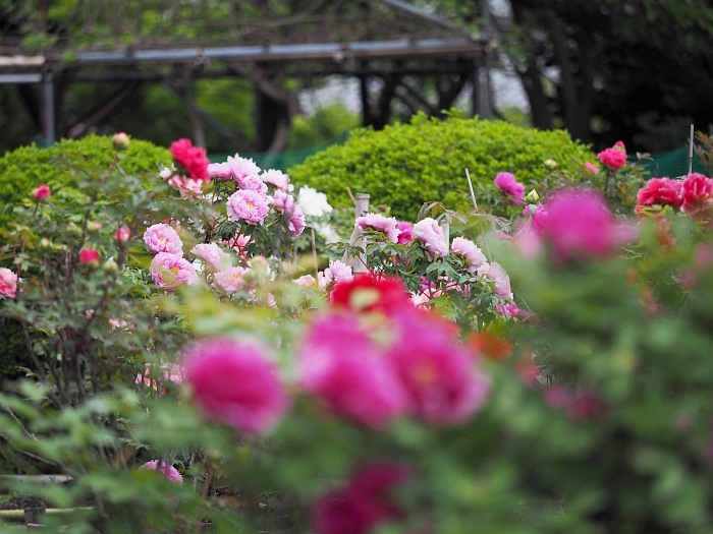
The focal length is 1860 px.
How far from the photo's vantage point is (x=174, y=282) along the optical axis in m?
5.14

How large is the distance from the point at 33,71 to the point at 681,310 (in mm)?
16883

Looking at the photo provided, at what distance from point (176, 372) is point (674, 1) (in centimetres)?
1311

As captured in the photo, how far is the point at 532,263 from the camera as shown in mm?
2430

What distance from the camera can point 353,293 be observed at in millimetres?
2748

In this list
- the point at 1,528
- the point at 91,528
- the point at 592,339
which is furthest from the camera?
the point at 91,528

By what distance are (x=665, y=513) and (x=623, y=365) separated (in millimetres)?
250

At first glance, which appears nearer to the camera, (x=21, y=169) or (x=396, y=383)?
(x=396, y=383)

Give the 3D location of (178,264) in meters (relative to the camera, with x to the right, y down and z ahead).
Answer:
(-0.49, -0.01, 5.13)

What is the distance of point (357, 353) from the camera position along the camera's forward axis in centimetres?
216

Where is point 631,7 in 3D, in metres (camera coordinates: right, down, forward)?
(2.82, -2.67, 19.12)

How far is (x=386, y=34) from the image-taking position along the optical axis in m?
19.7

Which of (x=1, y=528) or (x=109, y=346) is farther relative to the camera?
(x=109, y=346)

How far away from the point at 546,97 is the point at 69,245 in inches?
679

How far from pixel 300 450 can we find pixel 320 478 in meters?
0.79

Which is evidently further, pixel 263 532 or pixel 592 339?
pixel 263 532

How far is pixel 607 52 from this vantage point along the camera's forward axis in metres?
21.8

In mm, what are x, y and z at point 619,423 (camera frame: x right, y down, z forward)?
(349, 208, 2469)

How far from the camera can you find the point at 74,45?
20453 millimetres

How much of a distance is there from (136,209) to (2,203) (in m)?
4.74

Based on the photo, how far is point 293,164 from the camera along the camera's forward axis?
41.9 feet

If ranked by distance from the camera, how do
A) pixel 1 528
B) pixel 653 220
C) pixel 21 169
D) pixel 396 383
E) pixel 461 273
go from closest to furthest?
pixel 396 383 < pixel 1 528 < pixel 653 220 < pixel 461 273 < pixel 21 169

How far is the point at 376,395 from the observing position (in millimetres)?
2115
